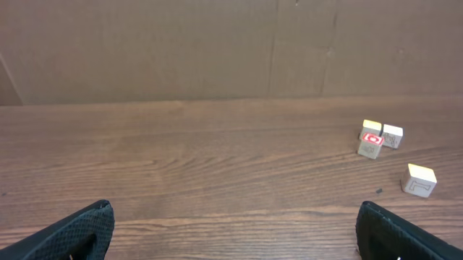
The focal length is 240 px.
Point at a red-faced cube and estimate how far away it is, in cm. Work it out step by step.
Pixel: (372, 141)
Opposite edges: (366, 156), (374, 134)
Span in pixels = √((374 - 366)² + (156 - 134)²) = 23 px
Physical span ≈ 4.0 cm
Distance from the camera = focal length × physical span / span in pixels = 240 × 4.0 / 23 = 41.7 cm
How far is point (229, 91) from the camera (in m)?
0.62
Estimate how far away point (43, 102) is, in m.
0.61
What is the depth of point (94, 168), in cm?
37.1
